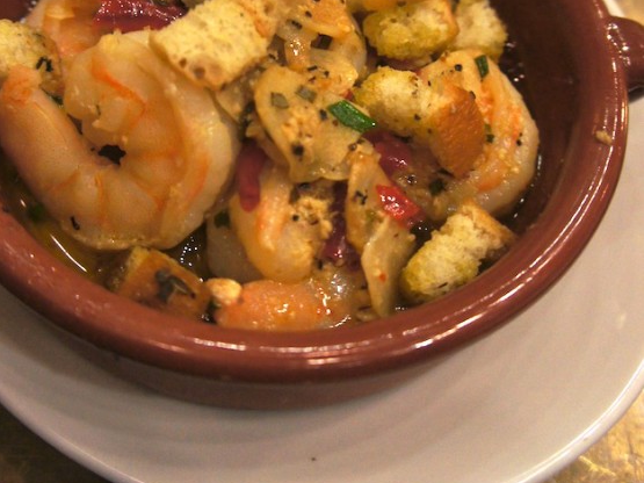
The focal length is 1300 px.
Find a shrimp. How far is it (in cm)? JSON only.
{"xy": [117, 145], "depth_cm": 25.2}
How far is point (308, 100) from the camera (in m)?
0.24
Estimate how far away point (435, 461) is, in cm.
24.6
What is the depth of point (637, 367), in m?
0.26
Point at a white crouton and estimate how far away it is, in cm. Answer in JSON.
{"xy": [237, 20], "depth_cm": 24.4}
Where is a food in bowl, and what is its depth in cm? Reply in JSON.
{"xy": [260, 110], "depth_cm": 24.2}
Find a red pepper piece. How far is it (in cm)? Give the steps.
Pixel: (135, 13)
Edge pixels: (95, 13), (183, 14)
Span in the image = √((183 - 95)² + (14 - 13)²) = 88 px
Real span ≈ 1.8 cm
Depth = focal length × real span / span in the image = 1300 × 1.8 / 88 = 26.6 cm
